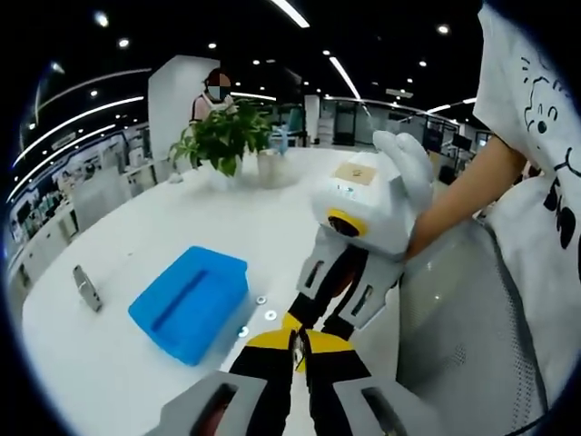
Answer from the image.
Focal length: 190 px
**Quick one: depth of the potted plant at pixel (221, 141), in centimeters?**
Approx. 49.8 cm.

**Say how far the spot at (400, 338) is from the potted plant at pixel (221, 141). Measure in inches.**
Approx. 25.4 in.

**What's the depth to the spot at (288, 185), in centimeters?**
Approx. 69.3 cm.

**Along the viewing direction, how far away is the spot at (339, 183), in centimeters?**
Approx. 11.3 cm.

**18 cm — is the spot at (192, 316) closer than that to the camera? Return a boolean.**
False

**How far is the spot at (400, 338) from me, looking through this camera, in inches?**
Approx. 8.6 in.

